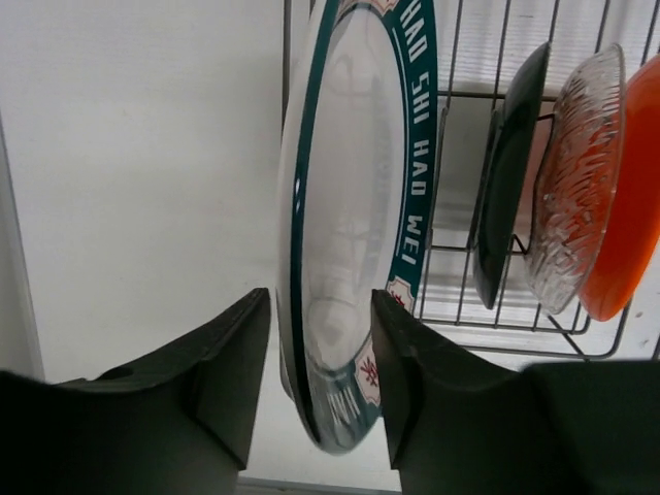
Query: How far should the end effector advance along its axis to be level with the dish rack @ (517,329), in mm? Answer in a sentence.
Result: The fingertips would come level with the dish rack @ (517,329) after a forward move of 78 mm.
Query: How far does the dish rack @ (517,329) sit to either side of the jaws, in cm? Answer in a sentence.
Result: The left-right offset of the dish rack @ (517,329) with respect to the end effector is 16 cm to the right.
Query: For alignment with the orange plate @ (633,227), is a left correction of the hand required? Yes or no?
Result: No
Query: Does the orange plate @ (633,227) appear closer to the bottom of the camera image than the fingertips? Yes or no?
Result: No.
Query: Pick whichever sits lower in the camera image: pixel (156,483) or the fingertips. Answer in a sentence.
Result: In the camera image, pixel (156,483) appears lower than the fingertips.
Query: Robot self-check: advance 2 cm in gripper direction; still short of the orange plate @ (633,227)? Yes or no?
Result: Yes
